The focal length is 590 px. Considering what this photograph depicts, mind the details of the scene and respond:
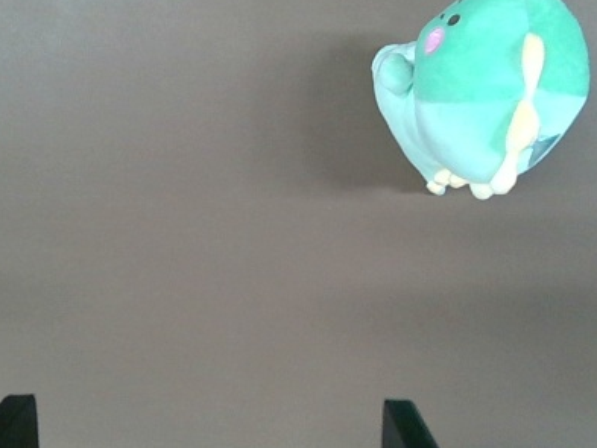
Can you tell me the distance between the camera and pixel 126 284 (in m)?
0.553

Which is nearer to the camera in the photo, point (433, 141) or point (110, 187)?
point (433, 141)

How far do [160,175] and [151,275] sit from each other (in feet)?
0.317

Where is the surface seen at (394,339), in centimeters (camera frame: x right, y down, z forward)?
(9.0, 10.9, 57.1)

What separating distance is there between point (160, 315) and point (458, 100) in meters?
0.345

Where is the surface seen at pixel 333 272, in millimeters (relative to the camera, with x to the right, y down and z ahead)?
(32, 45, 555)

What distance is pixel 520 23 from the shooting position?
0.341m

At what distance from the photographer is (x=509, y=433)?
595 mm

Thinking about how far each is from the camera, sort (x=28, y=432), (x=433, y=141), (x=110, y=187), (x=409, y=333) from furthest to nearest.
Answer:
1. (x=409, y=333)
2. (x=110, y=187)
3. (x=433, y=141)
4. (x=28, y=432)

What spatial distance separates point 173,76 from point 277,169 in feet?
0.406

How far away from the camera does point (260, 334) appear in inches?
22.33

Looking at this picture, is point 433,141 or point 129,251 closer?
point 433,141

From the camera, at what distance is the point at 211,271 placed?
0.552 metres

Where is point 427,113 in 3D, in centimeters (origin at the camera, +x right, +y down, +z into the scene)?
(8.2, -7.2, 38.2)

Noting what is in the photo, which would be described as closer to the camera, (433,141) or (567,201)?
(433,141)

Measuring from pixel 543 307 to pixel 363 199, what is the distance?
198mm

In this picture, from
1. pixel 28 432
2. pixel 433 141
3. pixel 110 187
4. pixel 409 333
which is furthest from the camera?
pixel 409 333

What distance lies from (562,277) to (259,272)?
0.281m

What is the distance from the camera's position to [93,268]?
0.548 meters

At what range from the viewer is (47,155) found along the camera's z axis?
523 mm

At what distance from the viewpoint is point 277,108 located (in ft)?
1.707

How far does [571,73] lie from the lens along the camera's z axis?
0.349 meters

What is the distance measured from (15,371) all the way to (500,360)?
1.551 ft
